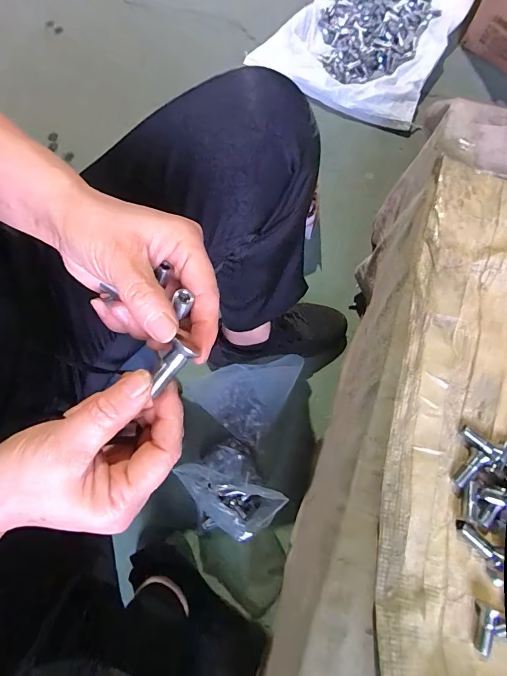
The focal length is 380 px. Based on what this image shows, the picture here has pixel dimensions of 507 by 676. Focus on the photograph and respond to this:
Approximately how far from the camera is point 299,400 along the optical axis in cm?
67.7

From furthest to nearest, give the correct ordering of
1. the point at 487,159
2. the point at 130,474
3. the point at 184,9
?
1. the point at 184,9
2. the point at 487,159
3. the point at 130,474

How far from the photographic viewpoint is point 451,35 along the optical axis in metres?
0.86

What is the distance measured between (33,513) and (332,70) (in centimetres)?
99.5

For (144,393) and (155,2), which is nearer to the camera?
(144,393)

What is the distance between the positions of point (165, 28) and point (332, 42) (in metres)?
0.50

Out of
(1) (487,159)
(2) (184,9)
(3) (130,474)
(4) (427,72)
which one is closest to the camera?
(3) (130,474)

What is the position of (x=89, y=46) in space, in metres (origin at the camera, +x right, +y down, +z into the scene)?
(-0.489, -0.867, 1.130)

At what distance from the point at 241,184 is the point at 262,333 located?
28.0 centimetres

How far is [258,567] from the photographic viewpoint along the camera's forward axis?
59.5 cm

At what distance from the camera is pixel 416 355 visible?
0.36 m

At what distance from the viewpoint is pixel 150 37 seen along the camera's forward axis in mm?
1094

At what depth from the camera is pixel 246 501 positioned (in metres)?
0.59

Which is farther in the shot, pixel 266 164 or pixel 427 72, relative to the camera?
pixel 427 72

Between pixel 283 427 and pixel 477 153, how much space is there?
0.48m

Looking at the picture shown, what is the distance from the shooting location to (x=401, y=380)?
0.35 metres

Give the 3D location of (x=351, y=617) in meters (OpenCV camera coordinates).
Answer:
(0.084, 0.240, 0.326)

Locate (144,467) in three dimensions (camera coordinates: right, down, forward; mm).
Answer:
(-56, 66, 194)

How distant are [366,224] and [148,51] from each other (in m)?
0.89

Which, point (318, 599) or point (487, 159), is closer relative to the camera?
point (318, 599)

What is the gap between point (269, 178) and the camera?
31.7 cm

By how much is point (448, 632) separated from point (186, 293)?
1.108 ft

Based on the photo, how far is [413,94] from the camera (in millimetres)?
825
